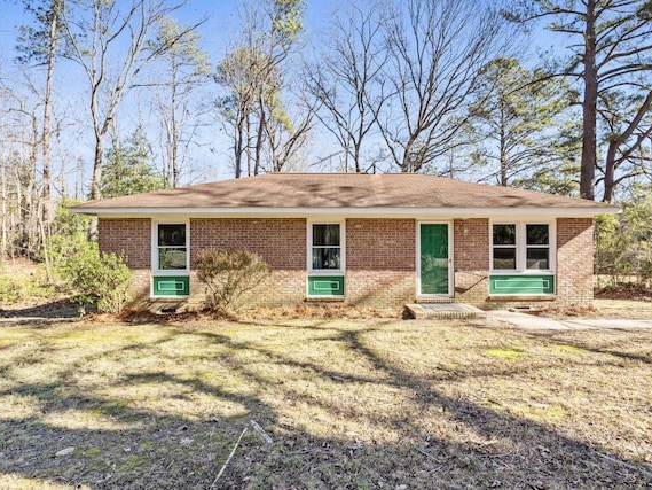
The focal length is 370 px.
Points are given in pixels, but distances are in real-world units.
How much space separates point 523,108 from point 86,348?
2157cm

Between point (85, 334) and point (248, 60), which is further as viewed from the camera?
point (248, 60)

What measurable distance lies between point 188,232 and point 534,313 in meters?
9.32

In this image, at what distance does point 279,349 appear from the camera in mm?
6251

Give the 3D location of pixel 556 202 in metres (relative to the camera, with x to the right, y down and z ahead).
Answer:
(6.02, -1.11, 9.57)

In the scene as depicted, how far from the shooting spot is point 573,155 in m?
20.1

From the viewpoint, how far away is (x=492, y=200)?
9977 millimetres

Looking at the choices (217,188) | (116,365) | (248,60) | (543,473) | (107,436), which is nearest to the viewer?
(543,473)

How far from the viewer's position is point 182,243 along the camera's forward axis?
399 inches

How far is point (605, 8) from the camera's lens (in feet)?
48.3

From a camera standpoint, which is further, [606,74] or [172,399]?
[606,74]

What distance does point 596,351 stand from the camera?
582 centimetres

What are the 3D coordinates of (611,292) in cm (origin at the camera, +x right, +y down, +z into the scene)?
(1040, 171, 1327)

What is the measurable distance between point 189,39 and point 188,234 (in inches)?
557

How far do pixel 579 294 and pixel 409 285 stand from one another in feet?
14.9

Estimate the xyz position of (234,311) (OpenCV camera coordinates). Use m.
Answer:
(-2.27, 1.65, 9.40)

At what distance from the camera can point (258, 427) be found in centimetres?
358

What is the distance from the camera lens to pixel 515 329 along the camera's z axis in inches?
290

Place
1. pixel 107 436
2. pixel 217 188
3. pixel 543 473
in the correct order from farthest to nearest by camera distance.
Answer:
pixel 217 188, pixel 107 436, pixel 543 473

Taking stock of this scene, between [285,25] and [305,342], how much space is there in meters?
20.2

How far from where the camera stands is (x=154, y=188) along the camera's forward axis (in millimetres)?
22474

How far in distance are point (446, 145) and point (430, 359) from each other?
1878cm

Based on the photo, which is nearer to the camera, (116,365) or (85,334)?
(116,365)
